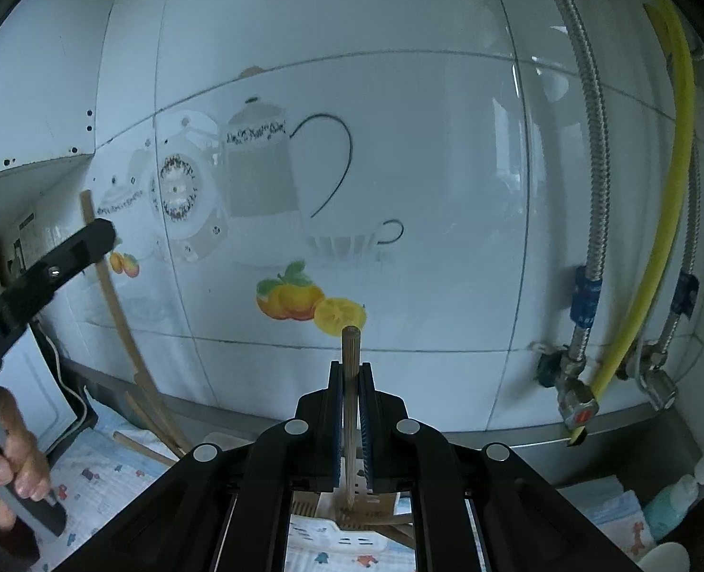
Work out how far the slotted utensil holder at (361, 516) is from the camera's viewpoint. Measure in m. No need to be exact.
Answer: 0.20 m
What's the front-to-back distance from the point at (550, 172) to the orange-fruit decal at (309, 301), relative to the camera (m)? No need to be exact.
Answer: 0.07 m
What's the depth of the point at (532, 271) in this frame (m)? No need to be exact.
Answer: 0.21 m
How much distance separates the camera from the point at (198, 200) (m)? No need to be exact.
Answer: 0.23 m
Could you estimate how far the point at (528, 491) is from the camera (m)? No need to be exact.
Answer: 0.05 m
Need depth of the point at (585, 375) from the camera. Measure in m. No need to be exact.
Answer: 0.23 m
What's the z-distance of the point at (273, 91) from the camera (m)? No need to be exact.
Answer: 0.19 m
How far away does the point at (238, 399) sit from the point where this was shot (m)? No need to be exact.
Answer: 0.32 m
